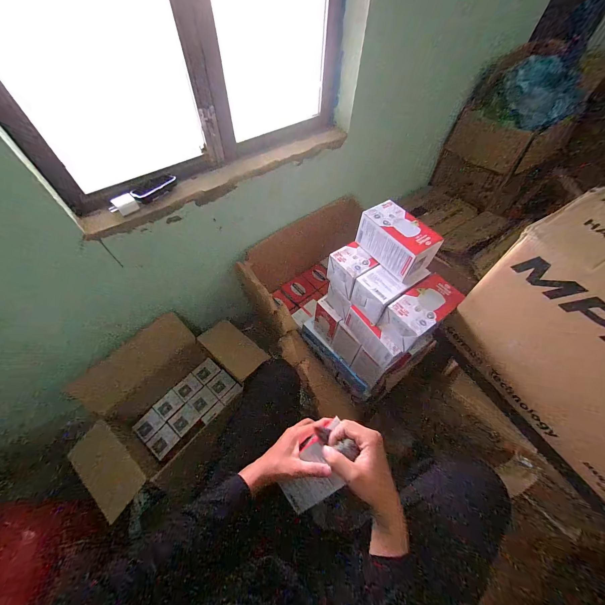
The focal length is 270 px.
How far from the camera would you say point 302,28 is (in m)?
0.73

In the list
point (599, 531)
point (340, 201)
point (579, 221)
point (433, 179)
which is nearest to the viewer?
point (579, 221)

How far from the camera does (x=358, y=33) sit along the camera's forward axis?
2.381ft

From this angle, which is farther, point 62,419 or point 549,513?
point 62,419

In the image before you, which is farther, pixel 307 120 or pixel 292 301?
pixel 292 301

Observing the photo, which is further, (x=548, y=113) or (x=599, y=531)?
(x=548, y=113)

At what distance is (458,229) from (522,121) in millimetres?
526

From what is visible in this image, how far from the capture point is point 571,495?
50.6 centimetres

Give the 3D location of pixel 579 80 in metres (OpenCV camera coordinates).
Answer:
(1.146, -0.918, 1.101)

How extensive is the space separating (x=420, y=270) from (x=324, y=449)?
405 mm

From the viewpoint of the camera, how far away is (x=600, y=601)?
0.52 metres

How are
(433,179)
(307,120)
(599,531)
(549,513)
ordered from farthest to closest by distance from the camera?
(433,179) → (307,120) → (549,513) → (599,531)

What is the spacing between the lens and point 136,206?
2.119 feet

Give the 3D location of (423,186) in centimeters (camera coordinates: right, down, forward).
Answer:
(73.3, -70.3, 160.8)

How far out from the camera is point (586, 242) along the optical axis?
351mm

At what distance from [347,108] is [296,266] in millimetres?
623

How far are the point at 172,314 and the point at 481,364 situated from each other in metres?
0.91

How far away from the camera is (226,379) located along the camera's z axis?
40.21 inches

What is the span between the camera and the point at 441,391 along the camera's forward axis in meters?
0.63

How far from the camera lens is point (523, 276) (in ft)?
1.32

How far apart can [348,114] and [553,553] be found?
126.6 cm

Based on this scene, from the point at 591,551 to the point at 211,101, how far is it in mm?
1256

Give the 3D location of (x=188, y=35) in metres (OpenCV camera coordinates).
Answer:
(-0.241, -0.563, 0.561)
